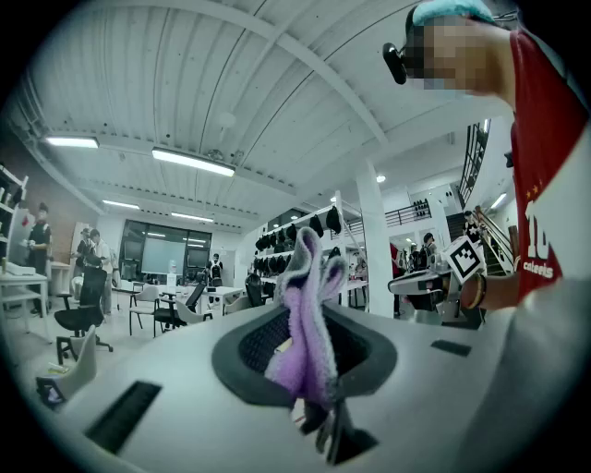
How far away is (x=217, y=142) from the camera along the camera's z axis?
1642 millimetres

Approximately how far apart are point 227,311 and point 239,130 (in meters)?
2.598

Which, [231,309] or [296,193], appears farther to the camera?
[296,193]

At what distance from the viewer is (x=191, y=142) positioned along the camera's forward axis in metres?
1.527

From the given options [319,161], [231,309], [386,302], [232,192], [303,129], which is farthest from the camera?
[232,192]

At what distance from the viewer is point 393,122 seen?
1.239 metres

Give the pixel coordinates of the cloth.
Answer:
(310, 320)

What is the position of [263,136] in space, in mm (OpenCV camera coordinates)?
(-479, -1358, 1656)

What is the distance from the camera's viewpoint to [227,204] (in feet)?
11.927

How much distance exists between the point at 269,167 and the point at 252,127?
833 millimetres

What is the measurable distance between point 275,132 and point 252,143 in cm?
39.7

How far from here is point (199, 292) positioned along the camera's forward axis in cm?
174.3

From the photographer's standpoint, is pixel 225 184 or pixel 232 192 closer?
pixel 225 184

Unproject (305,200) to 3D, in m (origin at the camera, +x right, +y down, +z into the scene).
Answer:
(0.151, -0.755, 2.985)

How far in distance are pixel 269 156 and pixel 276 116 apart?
720 mm

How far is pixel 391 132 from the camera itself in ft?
4.466

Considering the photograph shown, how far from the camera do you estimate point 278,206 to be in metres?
3.612

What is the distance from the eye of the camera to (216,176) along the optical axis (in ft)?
7.966
